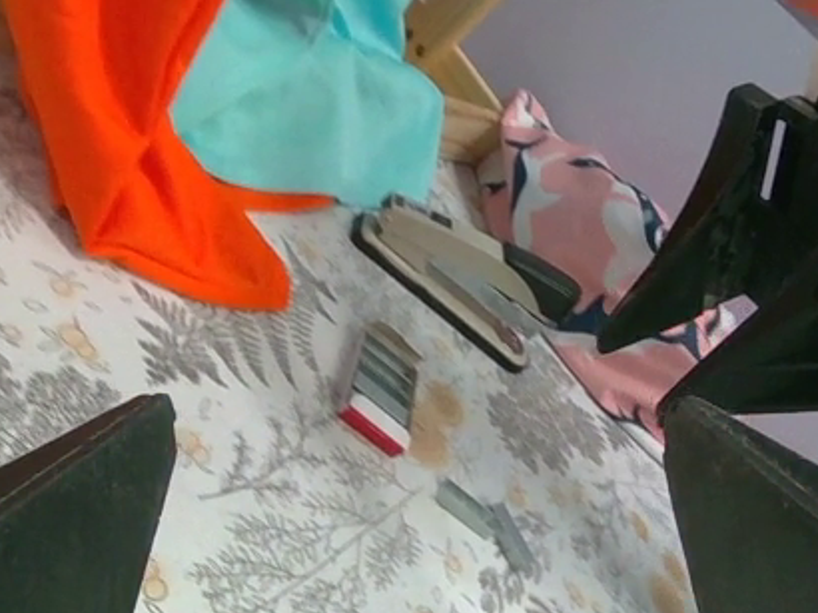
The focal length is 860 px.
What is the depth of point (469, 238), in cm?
54.7
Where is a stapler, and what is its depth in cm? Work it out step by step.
Pixel: (489, 286)
Edges: (431, 305), (487, 236)
Span in pixels = √((487 − 431)² + (305 − 236)²) = 89 px
Actual span ≈ 5.8 cm
Depth = focal length × actual span ÷ span in pixels = 860 × 5.8 ÷ 89 = 56.0 cm
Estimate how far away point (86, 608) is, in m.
0.113
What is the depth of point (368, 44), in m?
0.651
